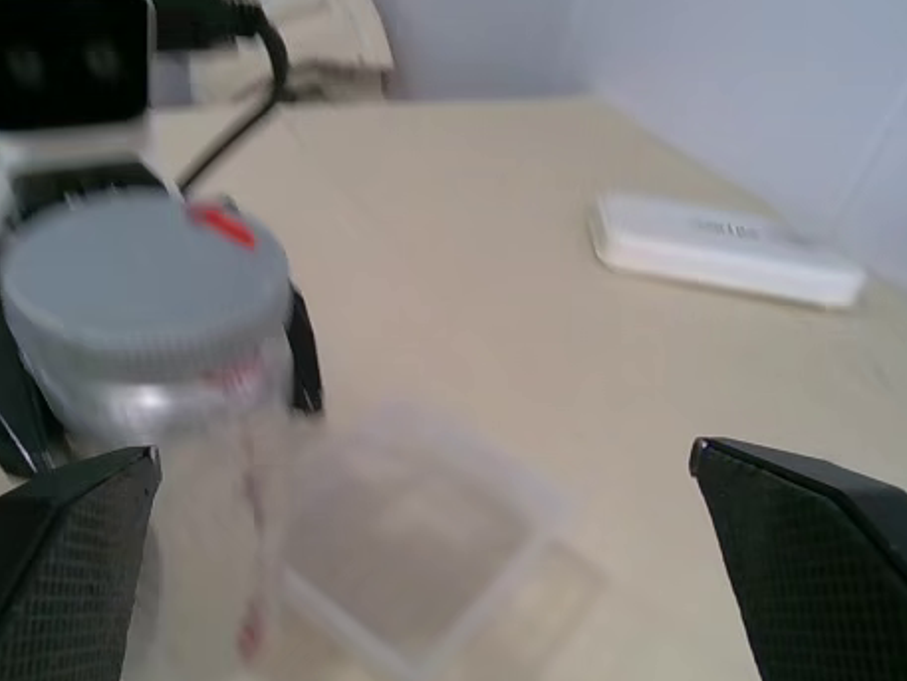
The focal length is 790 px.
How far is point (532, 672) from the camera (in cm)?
32.4
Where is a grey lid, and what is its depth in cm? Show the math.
Location: (135, 286)
Endpoints: (0, 285), (288, 285)
Size in pixels = 288 − 0 = 288 px
Physical size ≈ 4.8 cm
Distance from the camera = focal length × physical size / size in pixels = 790 × 4.8 / 288 = 13.2 cm
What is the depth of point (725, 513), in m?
0.097
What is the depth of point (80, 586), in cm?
7.7
